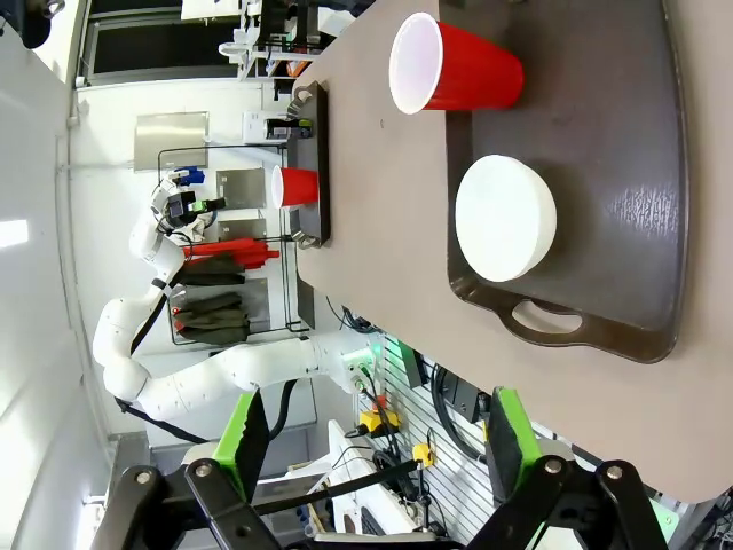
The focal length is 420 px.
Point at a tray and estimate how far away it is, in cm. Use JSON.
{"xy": [597, 123], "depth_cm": 28.9}
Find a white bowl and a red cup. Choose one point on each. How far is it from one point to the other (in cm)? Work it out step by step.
White bowl: at (505, 205), depth ≈ 33.7 cm
Red cup: at (443, 68), depth ≈ 30.0 cm
Gap across the image ≈ 12.1 cm
Depth gap = 33.7 - 30.0 = 3.7 cm
Distance = √(gap across the image² + depth gap²) = √(12.1² + 3.7²) = 12.7 cm
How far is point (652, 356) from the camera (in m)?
0.248
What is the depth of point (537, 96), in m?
0.344
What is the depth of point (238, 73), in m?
3.074
